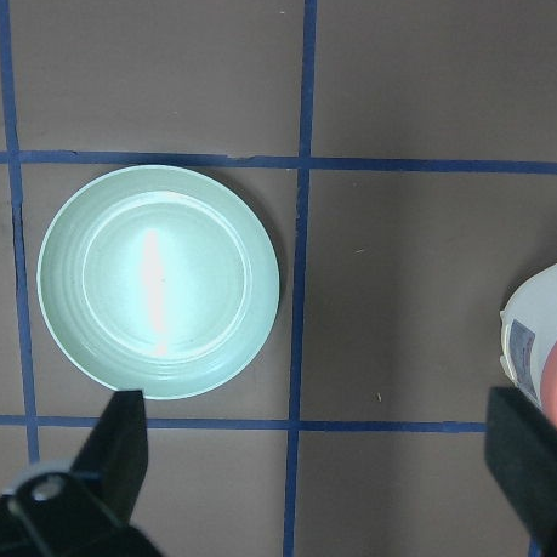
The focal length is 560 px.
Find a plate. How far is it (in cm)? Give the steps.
Location: (154, 278)
Edge pixels: (39, 250), (277, 313)
Size in pixels = √((277 - 39)² + (313 - 250)²) = 246 px
True size ≈ 20.9 cm
Depth = focal length · true size / size in pixels = 560 · 20.9 / 246 = 47.6 cm
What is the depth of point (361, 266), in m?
0.49
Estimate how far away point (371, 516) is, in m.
0.53
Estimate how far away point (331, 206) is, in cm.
48.4
